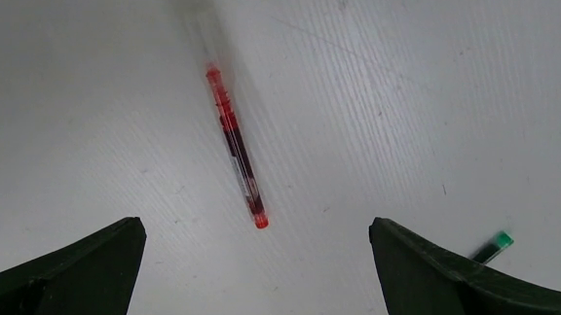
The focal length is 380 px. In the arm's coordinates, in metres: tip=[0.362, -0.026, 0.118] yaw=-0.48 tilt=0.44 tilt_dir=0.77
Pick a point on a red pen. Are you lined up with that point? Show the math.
Red pen: pixel (240, 157)
Where the gripper would land: (238, 138)
Gap right in the picture ≈ 0.001 m
Gap up in the picture ≈ -0.013 m
Picture right, in the arm's axes = (cos(yaw), sin(yaw)) = (cos(-0.48), sin(-0.48)) = (0.887, -0.462)
Picture up, in the arm's axes = (-sin(yaw), cos(yaw)) = (0.462, 0.887)
Move = gap right · picture right + gap up · picture up = 0.001 · (0.887, -0.462) + (-0.013) · (0.462, 0.887) = (-0.005, -0.012) m
New position = tip + move = (0.362, -0.026) + (-0.005, -0.012) = (0.357, -0.038) m
Length of the move = √((-0.005)² + (-0.012)²) = 0.013 m
Lined up (within 0.02 m)? 0.013 < 0.02, so yes
